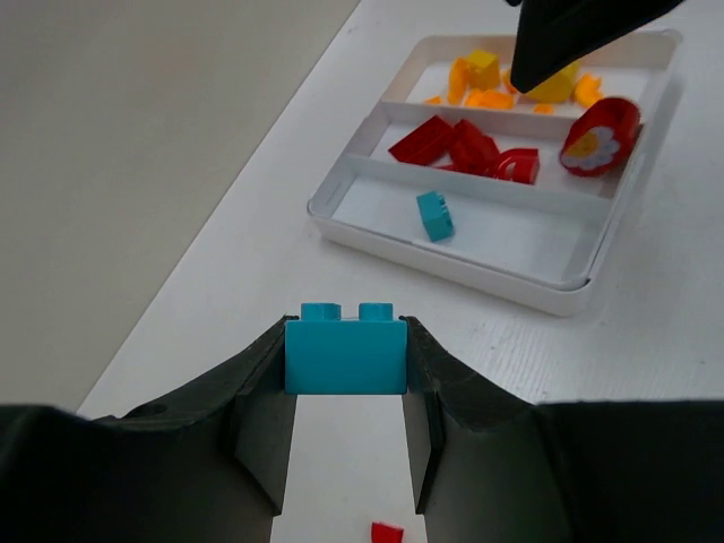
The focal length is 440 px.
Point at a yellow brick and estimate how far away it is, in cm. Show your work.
Location: (483, 67)
Edge pixels: (481, 49), (485, 89)
Size in pixels = √((485 − 481)² + (89 − 49)²) = 40 px
Actual size ≈ 4.1 cm
Depth = focal length × actual size / size in pixels = 440 × 4.1 / 40 = 45.1 cm
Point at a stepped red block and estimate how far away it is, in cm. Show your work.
Location: (425, 144)
Edge pixels: (403, 161), (450, 126)
Size in pixels = √((450 − 403)² + (161 − 126)²) = 59 px
Actual size ≈ 5.8 cm
Depth = focal length × actual size / size in pixels = 440 × 5.8 / 59 = 43.3 cm
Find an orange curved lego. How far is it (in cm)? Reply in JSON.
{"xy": [586, 93], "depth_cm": 41.9}
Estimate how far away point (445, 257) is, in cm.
35.6
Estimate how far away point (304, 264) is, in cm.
46.2
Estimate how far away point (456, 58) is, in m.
0.514
